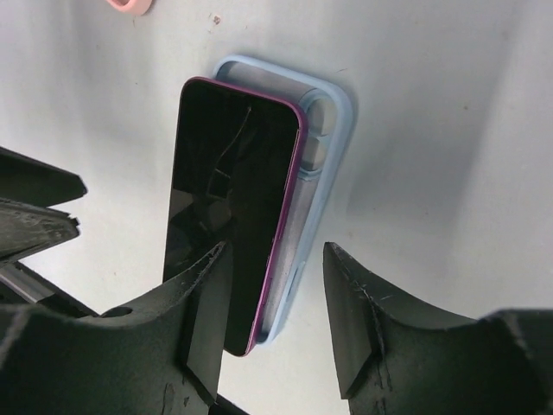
The phone seen at (229, 216) lies roughly 4.1 cm from the fingertips.
The z-distance from the camera to the pale blue case seen at (327, 147) is 15.5 cm.
Taken left-right from the claw, the pale blue case seen at (327, 147) is located 2.3 cm to the right.
